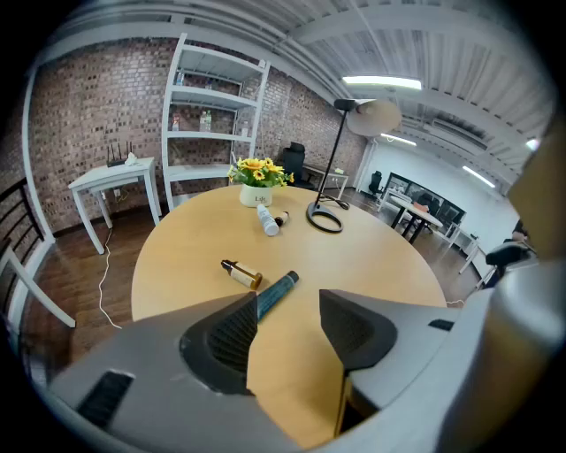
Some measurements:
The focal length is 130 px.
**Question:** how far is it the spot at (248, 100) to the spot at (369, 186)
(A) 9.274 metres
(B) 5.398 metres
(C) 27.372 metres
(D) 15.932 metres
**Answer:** (B) 5.398 metres

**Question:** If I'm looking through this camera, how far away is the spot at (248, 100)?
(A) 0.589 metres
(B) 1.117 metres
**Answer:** (B) 1.117 metres

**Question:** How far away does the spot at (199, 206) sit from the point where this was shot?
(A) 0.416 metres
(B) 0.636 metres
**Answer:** (A) 0.416 metres

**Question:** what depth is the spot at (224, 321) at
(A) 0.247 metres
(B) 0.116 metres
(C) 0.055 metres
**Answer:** (C) 0.055 metres

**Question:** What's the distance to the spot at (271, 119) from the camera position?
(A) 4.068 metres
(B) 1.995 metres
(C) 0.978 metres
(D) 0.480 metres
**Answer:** (B) 1.995 metres

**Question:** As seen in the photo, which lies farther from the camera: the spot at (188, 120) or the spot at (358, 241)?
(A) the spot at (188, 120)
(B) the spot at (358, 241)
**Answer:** (A) the spot at (188, 120)

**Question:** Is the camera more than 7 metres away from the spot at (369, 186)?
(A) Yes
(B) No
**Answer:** (B) No

